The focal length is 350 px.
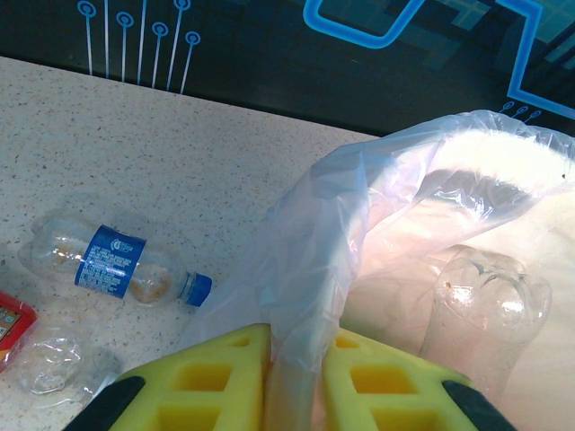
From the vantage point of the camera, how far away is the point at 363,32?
430 mm

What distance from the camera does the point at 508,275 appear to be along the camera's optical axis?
22.7 cm

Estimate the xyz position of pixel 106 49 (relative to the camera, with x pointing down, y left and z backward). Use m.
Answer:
(-0.194, 0.212, -0.406)

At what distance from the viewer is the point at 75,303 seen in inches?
12.50

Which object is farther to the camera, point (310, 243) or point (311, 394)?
point (310, 243)

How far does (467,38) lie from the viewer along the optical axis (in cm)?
45.7

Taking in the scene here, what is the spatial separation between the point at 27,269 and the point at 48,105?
192 millimetres

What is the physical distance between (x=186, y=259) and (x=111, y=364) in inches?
4.66

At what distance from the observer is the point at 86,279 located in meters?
0.29

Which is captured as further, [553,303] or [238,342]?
[553,303]

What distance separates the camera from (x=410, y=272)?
0.761ft

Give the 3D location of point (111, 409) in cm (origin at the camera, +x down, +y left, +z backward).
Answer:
(3.1, 2.8, -5.4)

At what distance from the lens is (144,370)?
0.215 feet

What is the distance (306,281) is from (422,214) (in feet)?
0.41

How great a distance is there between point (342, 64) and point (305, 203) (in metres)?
0.41

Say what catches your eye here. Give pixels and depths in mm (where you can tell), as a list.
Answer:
- blue-labelled bottle [112, 262]: 293 mm
- clear liner [359, 206]

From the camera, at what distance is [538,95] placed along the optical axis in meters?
0.57

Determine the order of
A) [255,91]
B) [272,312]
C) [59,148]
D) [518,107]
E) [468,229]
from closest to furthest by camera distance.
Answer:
[272,312] → [468,229] → [59,148] → [255,91] → [518,107]
